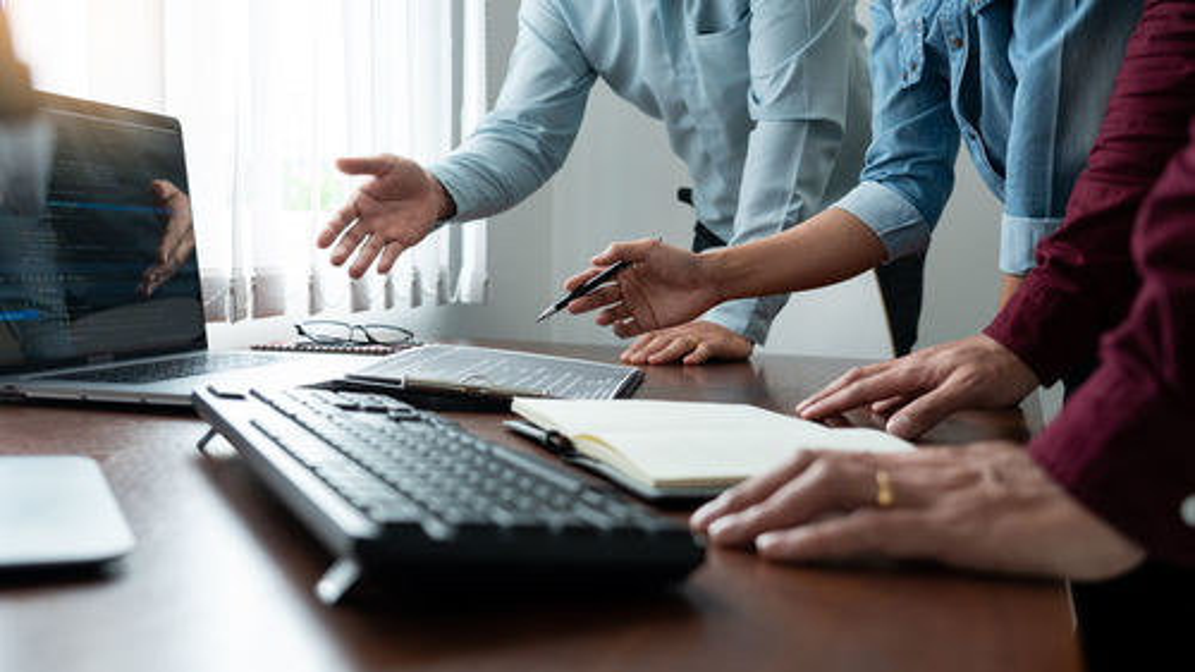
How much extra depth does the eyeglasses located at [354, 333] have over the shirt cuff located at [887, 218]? About 0.31m.
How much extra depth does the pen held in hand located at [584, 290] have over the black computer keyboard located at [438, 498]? About 0.61m.
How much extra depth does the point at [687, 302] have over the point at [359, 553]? About 0.73m.
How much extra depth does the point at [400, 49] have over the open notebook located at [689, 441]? About 1.18m.
